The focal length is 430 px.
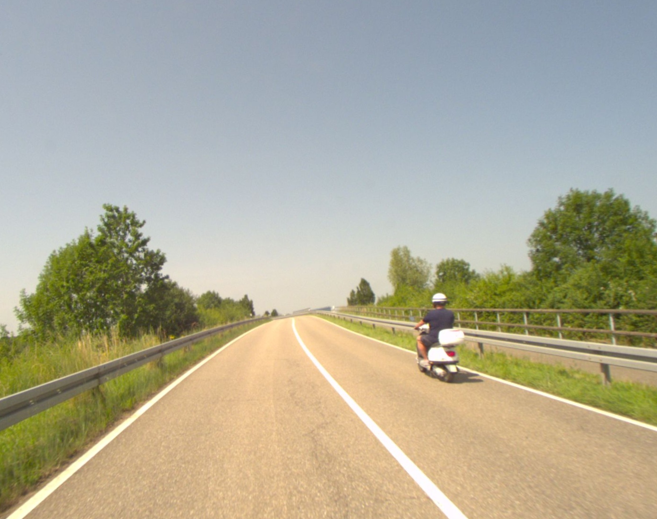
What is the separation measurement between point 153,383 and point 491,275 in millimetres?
17645

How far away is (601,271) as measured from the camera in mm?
15675

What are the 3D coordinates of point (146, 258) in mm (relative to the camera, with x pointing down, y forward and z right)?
(-69, 17556, -7943)

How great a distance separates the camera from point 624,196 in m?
19.1

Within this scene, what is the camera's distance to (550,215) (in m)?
20.4

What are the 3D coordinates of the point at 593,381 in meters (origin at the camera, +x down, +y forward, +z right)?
(2.34, 8.80, 4.81)

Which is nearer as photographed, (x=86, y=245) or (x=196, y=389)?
(x=196, y=389)

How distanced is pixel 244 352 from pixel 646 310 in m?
11.8

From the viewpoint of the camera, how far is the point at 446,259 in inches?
1361

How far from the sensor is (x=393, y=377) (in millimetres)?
9618

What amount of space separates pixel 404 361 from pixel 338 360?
1.86 meters

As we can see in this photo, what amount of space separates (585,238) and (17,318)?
23094 millimetres

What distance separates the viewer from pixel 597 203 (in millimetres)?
19870

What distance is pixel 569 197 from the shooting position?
1988 centimetres

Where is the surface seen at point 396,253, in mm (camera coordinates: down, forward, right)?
(-453, 53099, 7258)

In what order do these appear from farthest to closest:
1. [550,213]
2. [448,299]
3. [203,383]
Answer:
[448,299] > [550,213] > [203,383]

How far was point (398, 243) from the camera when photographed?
54185 millimetres

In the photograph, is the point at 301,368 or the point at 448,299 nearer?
the point at 301,368

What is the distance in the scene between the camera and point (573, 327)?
15.7 m

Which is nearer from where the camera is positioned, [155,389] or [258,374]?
[155,389]

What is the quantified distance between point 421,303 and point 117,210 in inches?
843

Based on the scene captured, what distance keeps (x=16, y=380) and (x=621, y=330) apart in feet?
50.4

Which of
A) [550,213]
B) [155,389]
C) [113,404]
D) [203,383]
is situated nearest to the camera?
[113,404]
